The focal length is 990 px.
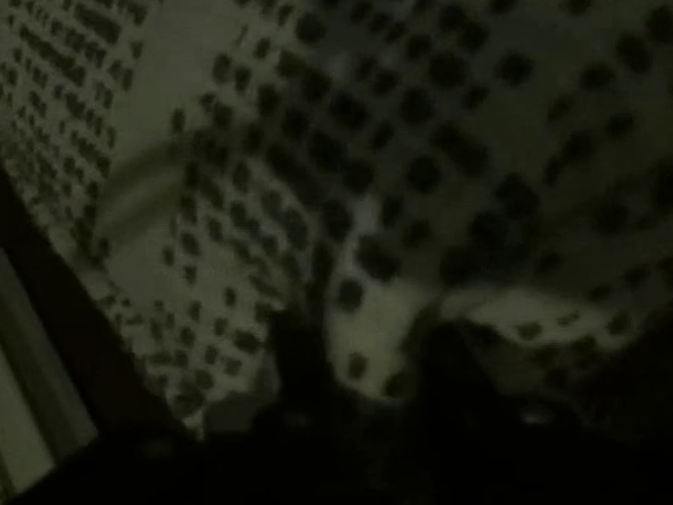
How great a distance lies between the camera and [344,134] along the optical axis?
0.515 ft

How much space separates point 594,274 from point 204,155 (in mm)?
69

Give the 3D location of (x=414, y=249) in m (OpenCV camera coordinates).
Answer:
(0.011, 0.000, 0.151)

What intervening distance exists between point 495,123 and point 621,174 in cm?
2.0

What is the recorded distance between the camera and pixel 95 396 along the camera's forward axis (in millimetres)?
735

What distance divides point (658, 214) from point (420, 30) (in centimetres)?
4.5

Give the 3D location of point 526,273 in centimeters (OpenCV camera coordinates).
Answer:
(2.8, 0.3, 15.5)

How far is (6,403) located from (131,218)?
0.562 m

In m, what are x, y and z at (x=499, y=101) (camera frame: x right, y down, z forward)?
(0.023, -0.022, 0.148)

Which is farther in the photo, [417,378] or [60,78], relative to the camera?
[60,78]

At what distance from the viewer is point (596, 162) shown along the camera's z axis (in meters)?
0.149

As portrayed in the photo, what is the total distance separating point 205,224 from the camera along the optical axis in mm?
182

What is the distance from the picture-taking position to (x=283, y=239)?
167mm

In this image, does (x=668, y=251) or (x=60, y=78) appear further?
(x=60, y=78)

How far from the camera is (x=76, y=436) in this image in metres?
0.690

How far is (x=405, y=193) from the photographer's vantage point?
15.1cm

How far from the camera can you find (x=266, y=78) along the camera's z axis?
0.555 feet

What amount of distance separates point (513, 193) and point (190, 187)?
0.204 ft

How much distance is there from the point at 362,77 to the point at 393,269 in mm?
32

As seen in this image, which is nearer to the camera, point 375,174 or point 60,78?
point 375,174

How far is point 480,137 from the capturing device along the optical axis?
0.488 ft
